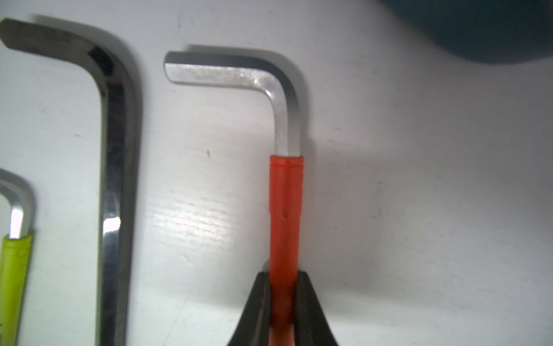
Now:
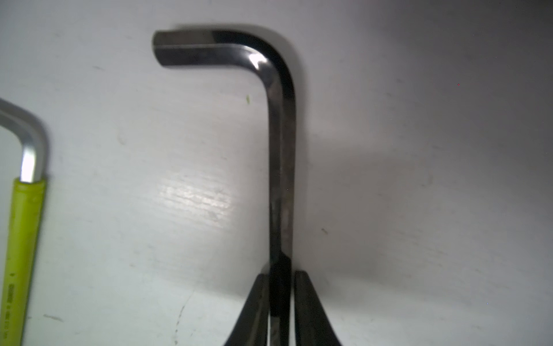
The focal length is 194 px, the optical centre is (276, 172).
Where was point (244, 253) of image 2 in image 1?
[238, 271]
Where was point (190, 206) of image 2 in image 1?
[184, 230]
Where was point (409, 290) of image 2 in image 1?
[402, 296]
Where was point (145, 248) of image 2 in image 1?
[145, 273]
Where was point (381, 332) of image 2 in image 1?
[380, 342]
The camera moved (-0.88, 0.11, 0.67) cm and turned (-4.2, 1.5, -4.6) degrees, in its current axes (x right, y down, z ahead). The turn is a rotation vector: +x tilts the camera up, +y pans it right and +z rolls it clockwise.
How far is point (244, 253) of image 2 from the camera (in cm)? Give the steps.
Match in image 1: (238, 271)
Lens distortion: small, but non-square pixels can throw off triangulation
Estimated depth ≈ 7.9 cm
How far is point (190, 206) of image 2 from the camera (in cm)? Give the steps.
Match in image 1: (184, 230)
Lens distortion: small
Without the rotation = (184, 230) rotated by (4.2, -1.5, 4.6) degrees = (176, 208)
Parallax in x = 176 - 190 = -14 px
Pixels from centre = 176 - 276 = -100 px
Depth = (focal length · move right - pixels from centre · move ahead) / parallax = (194 · (-0.88) - (-100) · 0.67) / (-14) = (-170.72 - (-67)) / (-14) = -103.72 / (-14) = 7.4 cm
